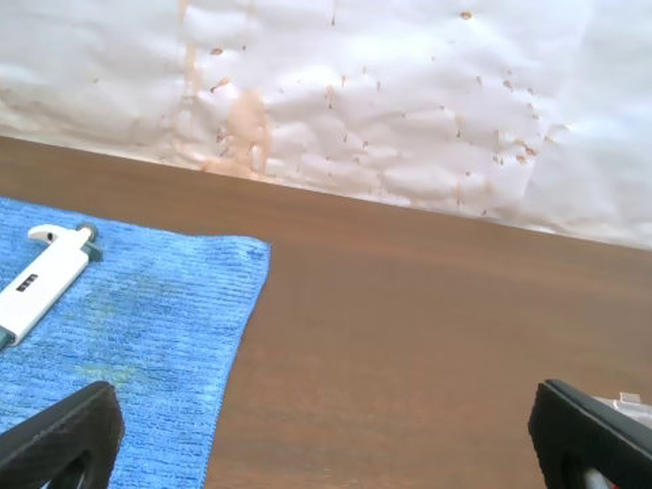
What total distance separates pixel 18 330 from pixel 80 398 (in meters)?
0.256

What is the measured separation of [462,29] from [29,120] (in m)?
0.572

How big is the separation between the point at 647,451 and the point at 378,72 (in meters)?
0.541

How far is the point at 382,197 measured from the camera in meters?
0.620

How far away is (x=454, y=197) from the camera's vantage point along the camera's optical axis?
61.7 centimetres

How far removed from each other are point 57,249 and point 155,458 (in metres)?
0.205

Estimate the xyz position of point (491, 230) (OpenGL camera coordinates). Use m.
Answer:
(0.225, 0.019, -0.606)

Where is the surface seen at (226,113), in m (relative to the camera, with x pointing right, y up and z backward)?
(-0.131, 0.171, -0.572)

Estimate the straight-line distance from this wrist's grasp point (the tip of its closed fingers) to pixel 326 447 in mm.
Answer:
199

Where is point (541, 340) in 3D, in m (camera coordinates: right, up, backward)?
(0.199, -0.089, -0.411)

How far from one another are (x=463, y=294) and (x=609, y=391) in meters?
0.147

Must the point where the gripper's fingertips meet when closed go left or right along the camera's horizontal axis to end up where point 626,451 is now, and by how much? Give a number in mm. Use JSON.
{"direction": "right", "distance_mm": 47}

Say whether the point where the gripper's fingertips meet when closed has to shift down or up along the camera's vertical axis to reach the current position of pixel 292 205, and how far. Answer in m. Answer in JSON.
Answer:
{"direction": "up", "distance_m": 0.085}

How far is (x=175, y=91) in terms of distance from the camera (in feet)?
1.838

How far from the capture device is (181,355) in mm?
312

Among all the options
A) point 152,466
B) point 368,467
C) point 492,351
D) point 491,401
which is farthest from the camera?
point 492,351

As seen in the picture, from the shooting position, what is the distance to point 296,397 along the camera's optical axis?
11.96 inches

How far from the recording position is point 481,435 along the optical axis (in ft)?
1.001

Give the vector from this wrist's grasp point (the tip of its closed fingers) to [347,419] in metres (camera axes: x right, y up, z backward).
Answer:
(0.016, -0.081, -0.199)

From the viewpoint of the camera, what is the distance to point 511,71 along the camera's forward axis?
543 millimetres

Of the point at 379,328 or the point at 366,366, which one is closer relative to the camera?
the point at 366,366

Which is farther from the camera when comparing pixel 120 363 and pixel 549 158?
pixel 549 158

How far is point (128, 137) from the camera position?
23.18 inches

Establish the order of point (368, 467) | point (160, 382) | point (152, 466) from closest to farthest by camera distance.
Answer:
point (152, 466) → point (368, 467) → point (160, 382)

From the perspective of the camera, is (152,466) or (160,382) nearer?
(152,466)

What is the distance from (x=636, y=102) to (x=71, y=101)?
2.374 feet

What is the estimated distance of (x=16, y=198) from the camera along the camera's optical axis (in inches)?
17.92
